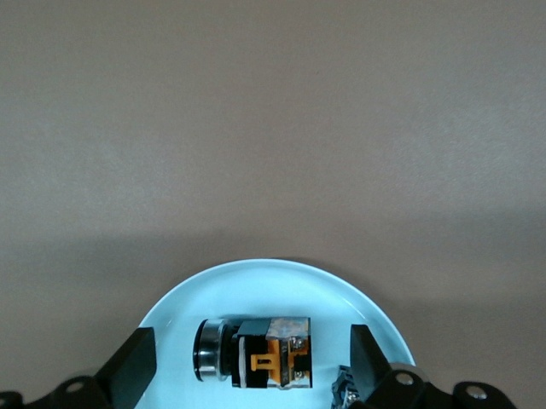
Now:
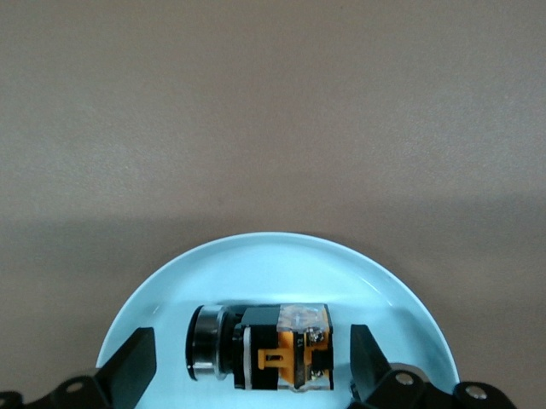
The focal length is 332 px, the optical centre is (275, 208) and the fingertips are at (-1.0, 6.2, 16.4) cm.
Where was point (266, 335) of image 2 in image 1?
[257, 342]
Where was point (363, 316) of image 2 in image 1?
[340, 327]
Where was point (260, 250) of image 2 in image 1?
[255, 273]
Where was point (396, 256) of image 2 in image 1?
[368, 276]
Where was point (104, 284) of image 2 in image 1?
[126, 301]
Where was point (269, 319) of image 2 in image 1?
[260, 330]
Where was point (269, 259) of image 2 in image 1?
[262, 280]
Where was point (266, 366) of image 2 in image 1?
[258, 368]
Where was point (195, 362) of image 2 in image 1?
[201, 366]
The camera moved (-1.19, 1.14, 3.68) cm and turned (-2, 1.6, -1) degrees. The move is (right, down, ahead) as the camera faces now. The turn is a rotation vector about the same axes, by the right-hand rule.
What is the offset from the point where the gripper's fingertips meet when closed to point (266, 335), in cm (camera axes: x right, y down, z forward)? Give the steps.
Same point in image 1: (257, 342)
Lens distortion: small
Without the rotation = (257, 342) rotated by (2, -1.6, 1) degrees = (246, 329)
Shift in x = 246 - 266 = -20 px
Pixels from centre = 246 - 275 = -29 px
Depth = (focal length * move right - pixels from centre * move ahead) / shift = (332 * (-1.19) - (-29) * 3.68) / (-20) = (-395.08 - (-106.72)) / (-20) = -288.36 / (-20) = 14.4 cm
Right of the camera = (x - centre x) * depth / focal length = (266 - 275) * 14.4 / 332 = -0.4 cm
Down from the camera = (y - centre y) * depth / focal length = (335 - 208) * 14.4 / 332 = 5.5 cm
From the fingertips = (right, down, depth) - fingertips = (-0.4, 5.5, 14.4) - (-1.0, 6.2, 16.4) = (0.6, -0.7, -2.0) cm
Between the fingers? yes
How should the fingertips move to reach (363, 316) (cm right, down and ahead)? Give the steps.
Same point in image 1: (340, 327)
Lens distortion: small
Without the rotation = (340, 327) rotated by (2, -1.6, 1) degrees = (328, 315)
Shift in x = 328 - 363 = -35 px
Pixels from centre = 328 - 275 = 53 px
Depth = (focal length * move right - pixels from centre * move ahead) / shift = (332 * (-1.19) - 53 * 3.68) / (-35) = (-395.08 - 195.04) / (-35) = -590.12 / (-35) = 16.9 cm
Right of the camera = (x - centre x) * depth / focal length = (363 - 275) * 16.9 / 332 = 4.5 cm
Down from the camera = (y - centre y) * depth / focal length = (316 - 208) * 16.9 / 332 = 5.5 cm
From the fingertips = (right, down, depth) - fingertips = (4.5, 5.5, 16.9) - (-1.0, 6.2, 16.4) = (5.5, -0.7, 0.5) cm
Between the fingers? no
